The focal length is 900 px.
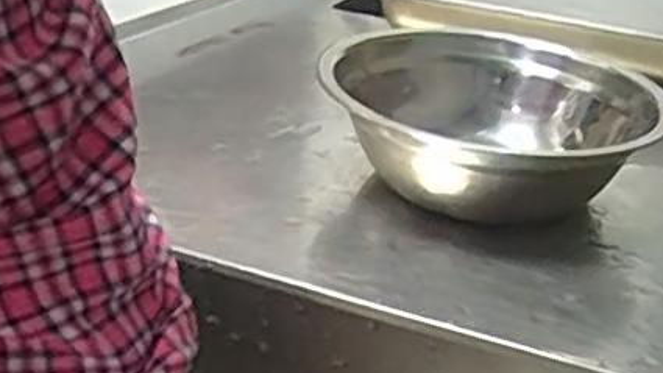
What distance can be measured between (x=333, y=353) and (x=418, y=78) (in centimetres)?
21.9

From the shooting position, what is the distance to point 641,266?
438 millimetres

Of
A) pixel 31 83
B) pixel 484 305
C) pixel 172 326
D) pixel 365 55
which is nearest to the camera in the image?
pixel 31 83

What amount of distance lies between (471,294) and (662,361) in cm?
9.1

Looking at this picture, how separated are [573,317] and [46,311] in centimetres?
21.8

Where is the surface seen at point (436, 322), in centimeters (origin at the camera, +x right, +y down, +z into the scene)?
(4.5, 5.8, 38.4)

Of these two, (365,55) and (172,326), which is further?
(365,55)

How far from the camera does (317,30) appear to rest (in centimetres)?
143.3

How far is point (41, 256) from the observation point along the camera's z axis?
0.961 ft

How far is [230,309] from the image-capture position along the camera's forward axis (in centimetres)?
42.8

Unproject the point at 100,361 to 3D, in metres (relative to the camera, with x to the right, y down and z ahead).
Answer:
(-0.075, 0.058, 0.309)

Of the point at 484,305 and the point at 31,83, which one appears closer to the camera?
the point at 31,83

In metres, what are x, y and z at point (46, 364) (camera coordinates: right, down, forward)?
(-0.092, 0.058, 0.305)

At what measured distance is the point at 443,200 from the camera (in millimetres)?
469

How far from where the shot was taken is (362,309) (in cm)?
39.6

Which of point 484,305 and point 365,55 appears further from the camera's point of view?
point 365,55

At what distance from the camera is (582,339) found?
377 millimetres

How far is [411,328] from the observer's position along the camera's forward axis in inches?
15.44

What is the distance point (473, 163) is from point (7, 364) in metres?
0.222

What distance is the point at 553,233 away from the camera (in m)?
0.499

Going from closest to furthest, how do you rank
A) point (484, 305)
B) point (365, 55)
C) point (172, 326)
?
point (172, 326) < point (484, 305) < point (365, 55)

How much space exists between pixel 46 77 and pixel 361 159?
91.0 cm

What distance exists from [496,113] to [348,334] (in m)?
0.191
